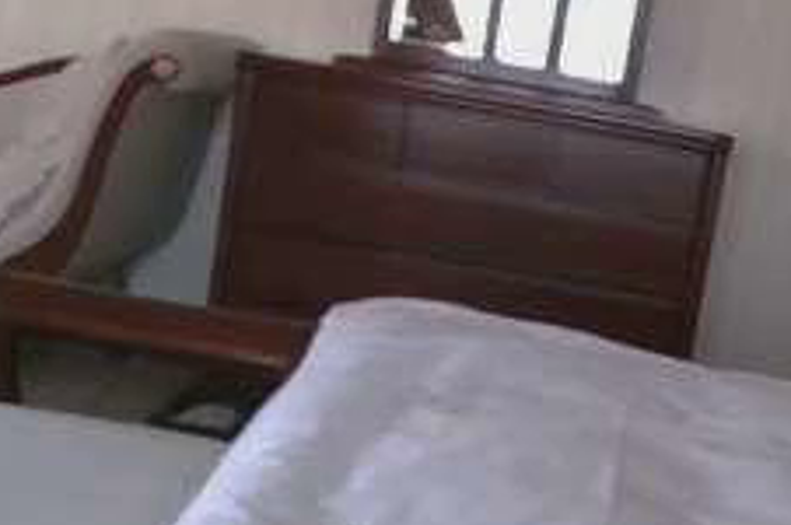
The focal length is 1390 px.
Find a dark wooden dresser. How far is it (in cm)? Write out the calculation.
Location: (376, 173)
Endpoints: (230, 174), (712, 234)
Span in pixels = sqrt((712 - 230)**2 + (234 - 174)**2) = 486 px
True span ~ 114.4 cm
Distance from the camera = focal length * true span / span in pixels = 1390 * 114.4 / 486 = 327.2 cm
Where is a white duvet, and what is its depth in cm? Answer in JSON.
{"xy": [579, 512], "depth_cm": 107.6}
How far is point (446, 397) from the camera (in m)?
1.415
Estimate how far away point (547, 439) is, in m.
1.278
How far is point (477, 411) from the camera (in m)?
1.348
